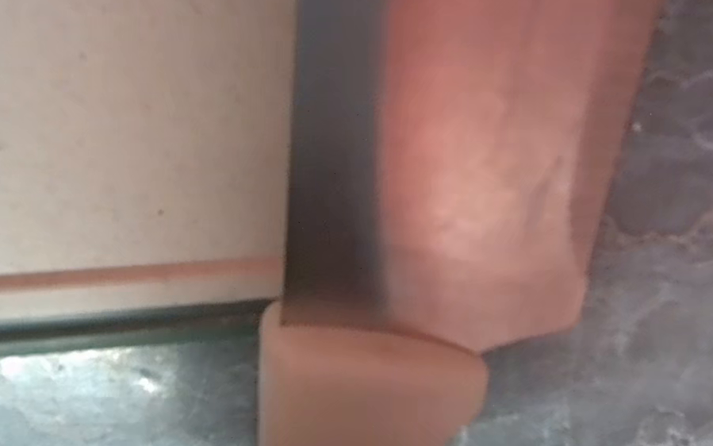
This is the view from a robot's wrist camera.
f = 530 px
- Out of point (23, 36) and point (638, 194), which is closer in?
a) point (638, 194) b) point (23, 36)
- b
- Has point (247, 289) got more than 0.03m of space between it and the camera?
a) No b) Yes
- b
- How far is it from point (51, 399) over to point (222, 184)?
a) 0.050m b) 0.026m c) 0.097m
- a
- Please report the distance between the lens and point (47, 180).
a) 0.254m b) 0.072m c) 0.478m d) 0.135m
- b
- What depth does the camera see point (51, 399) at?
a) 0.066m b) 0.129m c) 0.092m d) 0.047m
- c
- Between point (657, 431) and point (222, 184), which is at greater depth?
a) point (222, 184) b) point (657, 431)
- b
